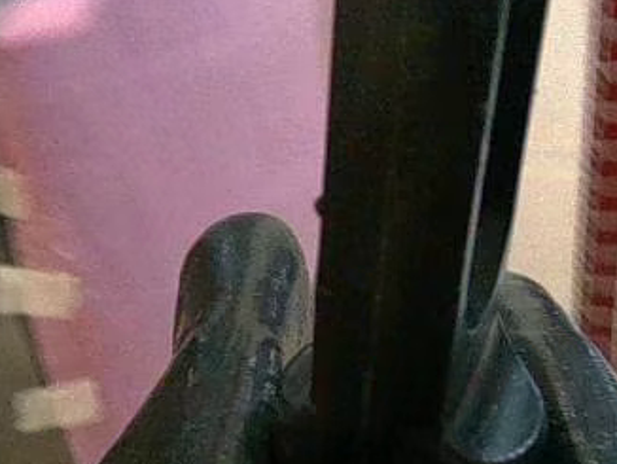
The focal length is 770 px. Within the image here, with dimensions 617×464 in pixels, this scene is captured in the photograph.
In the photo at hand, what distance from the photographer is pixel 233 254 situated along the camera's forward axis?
93mm

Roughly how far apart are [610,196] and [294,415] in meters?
1.002

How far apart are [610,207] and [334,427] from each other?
1011mm

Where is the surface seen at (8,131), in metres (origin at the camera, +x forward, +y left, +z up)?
(0.503, 0.193, 0.064)

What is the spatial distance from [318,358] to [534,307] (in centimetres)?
2.9

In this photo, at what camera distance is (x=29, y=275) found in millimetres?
548

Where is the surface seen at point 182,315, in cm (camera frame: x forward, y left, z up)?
(8.9, 1.4, -1.0)

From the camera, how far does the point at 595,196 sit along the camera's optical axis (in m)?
0.991

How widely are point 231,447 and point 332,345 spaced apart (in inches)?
0.45

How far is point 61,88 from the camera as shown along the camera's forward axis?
53.1 centimetres

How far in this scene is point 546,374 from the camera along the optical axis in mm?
67

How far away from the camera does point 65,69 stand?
0.530m

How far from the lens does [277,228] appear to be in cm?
10.0

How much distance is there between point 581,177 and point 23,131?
720 millimetres

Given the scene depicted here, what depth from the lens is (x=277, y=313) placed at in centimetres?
7.7

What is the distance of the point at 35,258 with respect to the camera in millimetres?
545

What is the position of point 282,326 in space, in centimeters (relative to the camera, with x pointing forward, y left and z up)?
(7.5, 0.2, -0.9)
